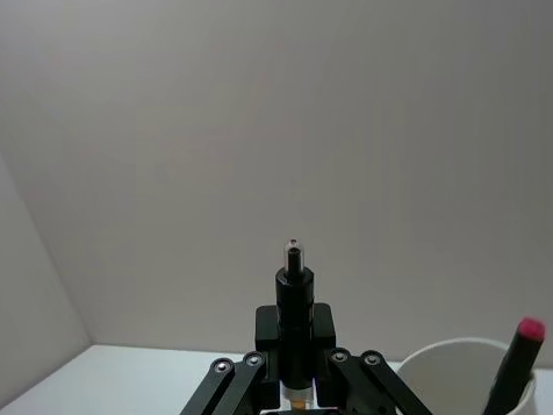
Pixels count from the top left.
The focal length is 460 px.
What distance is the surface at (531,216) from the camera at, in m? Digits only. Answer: 0.363
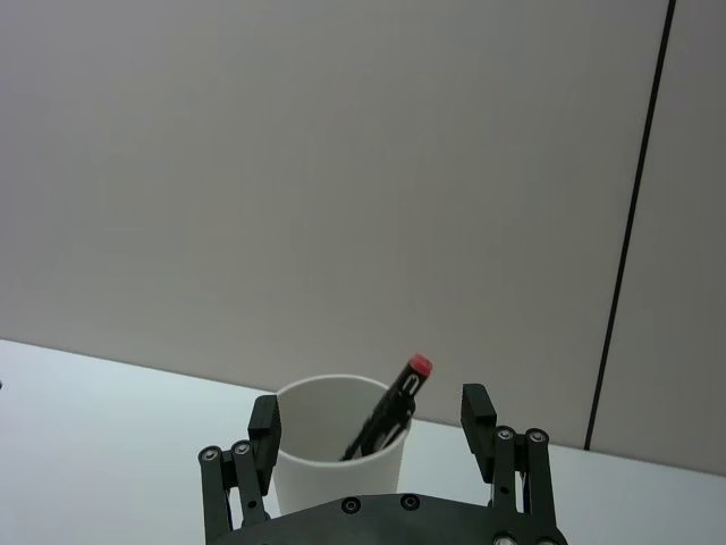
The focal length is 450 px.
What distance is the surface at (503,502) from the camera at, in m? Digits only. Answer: 0.120
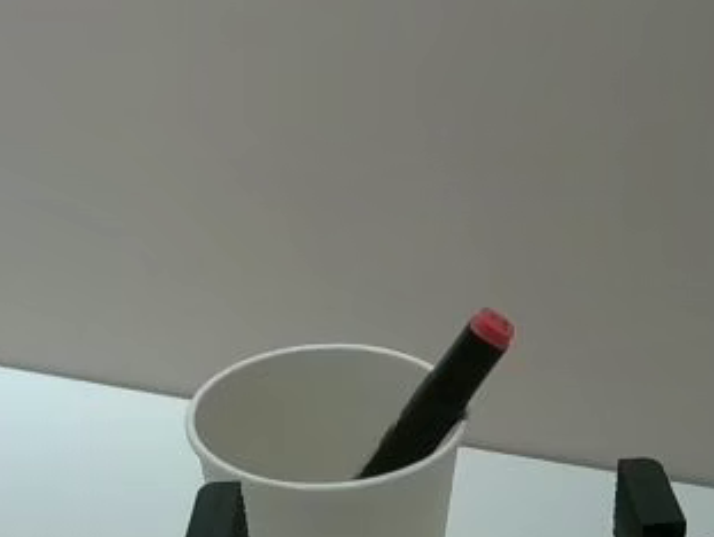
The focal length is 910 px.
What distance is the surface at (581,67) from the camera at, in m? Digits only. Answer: 0.365
